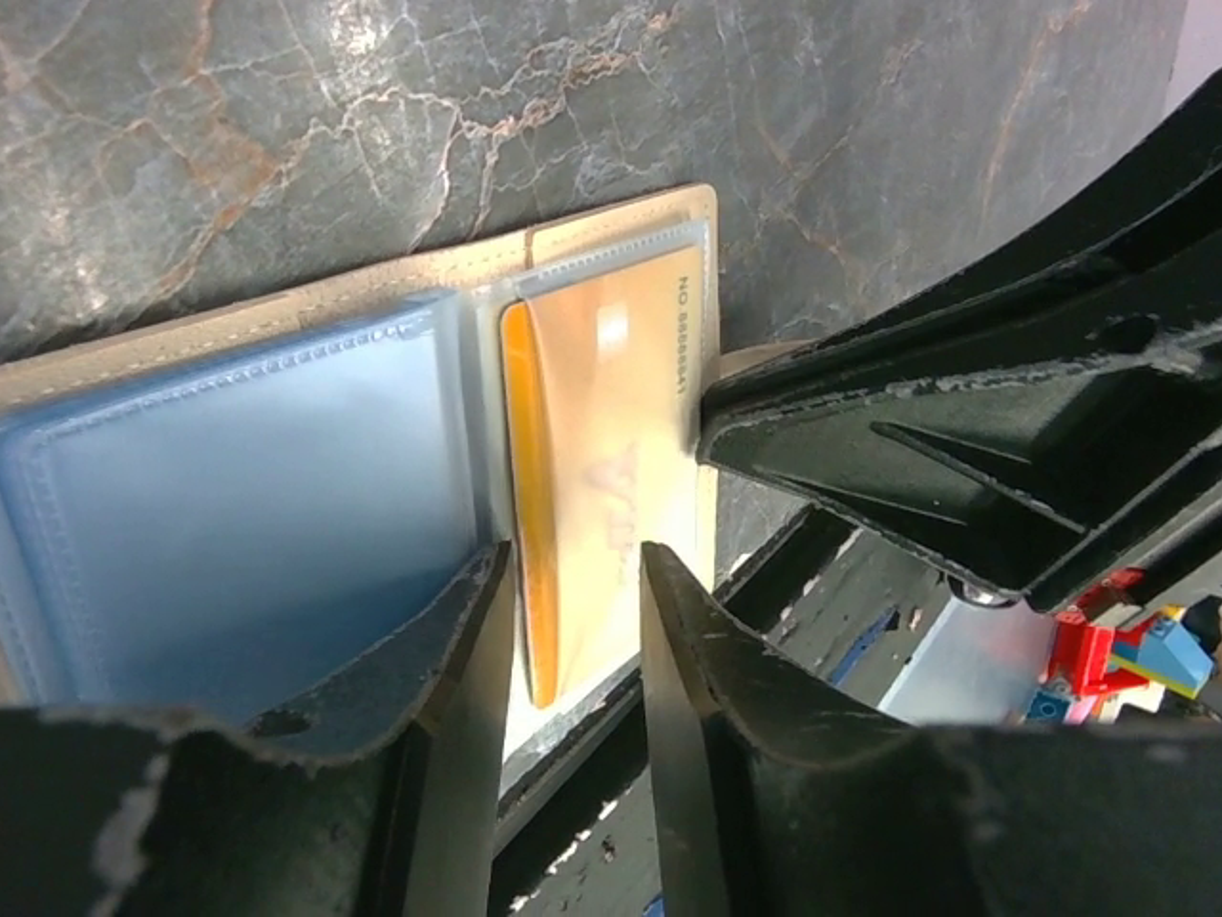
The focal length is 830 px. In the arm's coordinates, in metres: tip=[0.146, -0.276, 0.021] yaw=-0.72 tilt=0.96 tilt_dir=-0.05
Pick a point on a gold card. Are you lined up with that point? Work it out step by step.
Gold card: at (598, 339)
Where the gripper would land if lowered vertically: (545, 552)
Offset right in the picture ≈ 0.015 m
Offset up in the picture ≈ 0.038 m
Picture right, in the arm's axes = (cos(yaw), sin(yaw)) = (cos(-0.72), sin(-0.72)) = (0.752, -0.659)
Picture up, in the arm's axes = (-sin(yaw), cos(yaw)) = (0.659, 0.752)
Move = offset right × picture right + offset up × picture up = 0.015 × (0.752, -0.659) + 0.038 × (0.659, 0.752) = (0.036, 0.019) m
New position = tip + move = (0.146, -0.276) + (0.036, 0.019) = (0.182, -0.257) m
Distance to move = √(0.036² + 0.019²) = 0.041 m
Lined up (within 0.02 m)? 0.041 ≥ 0.02, so no
